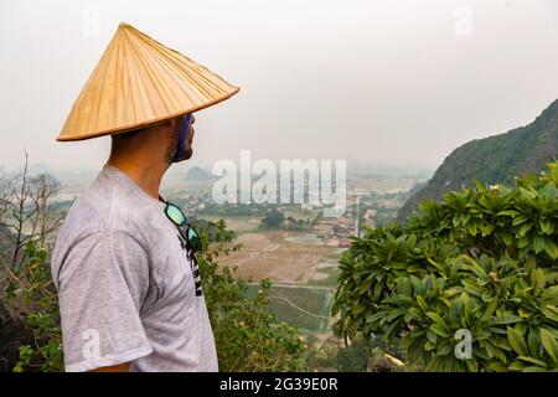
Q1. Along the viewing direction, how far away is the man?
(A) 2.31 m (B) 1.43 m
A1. B

